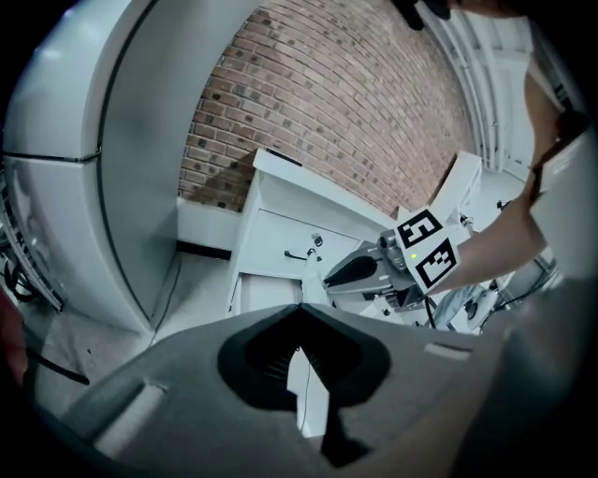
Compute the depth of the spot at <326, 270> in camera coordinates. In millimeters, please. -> Maybe 446mm.
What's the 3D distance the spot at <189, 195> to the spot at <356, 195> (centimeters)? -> The distance is about 107.9cm.
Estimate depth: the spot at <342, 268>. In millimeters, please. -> Around 222mm.
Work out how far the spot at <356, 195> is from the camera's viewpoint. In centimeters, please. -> Close to 97.1cm.
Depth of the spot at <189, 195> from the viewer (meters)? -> That's 0.655m.
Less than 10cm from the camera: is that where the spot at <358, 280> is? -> no
